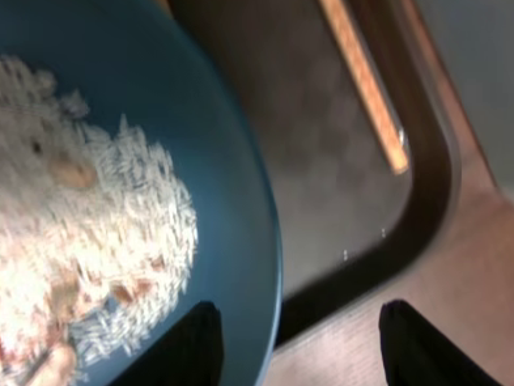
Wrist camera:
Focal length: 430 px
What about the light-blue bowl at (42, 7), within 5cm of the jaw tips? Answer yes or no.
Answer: no
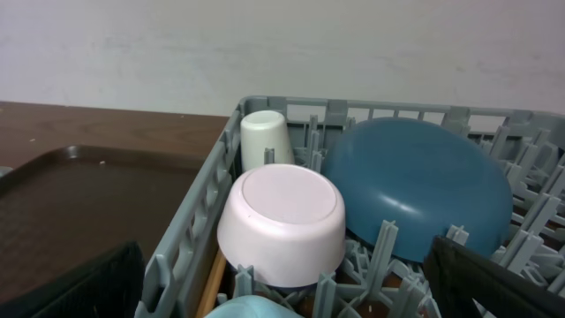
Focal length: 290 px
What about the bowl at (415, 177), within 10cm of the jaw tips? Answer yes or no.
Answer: no
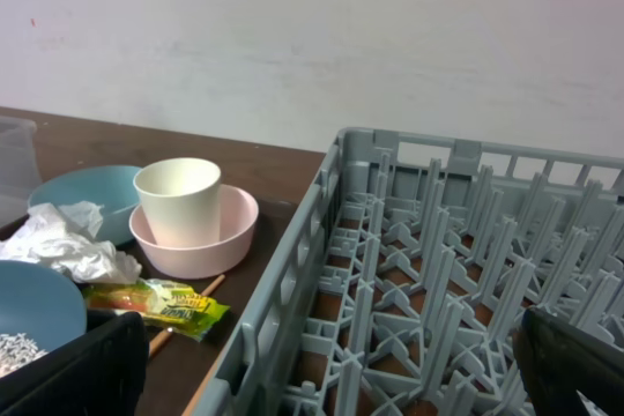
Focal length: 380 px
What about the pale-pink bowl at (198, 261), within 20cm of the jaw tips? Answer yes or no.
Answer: no
